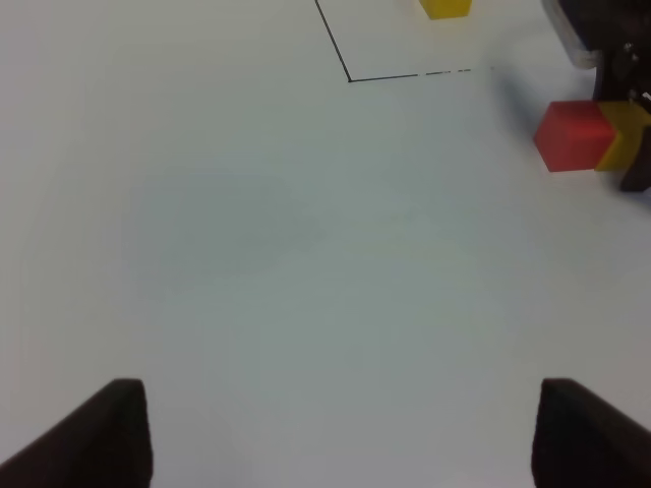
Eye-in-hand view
the loose yellow block @ x=620, y=136 lateral position vs fingertips = 20.7 cm to the right
the loose yellow block @ x=620, y=136 depth along approach from the gripper tips = 34.1 cm
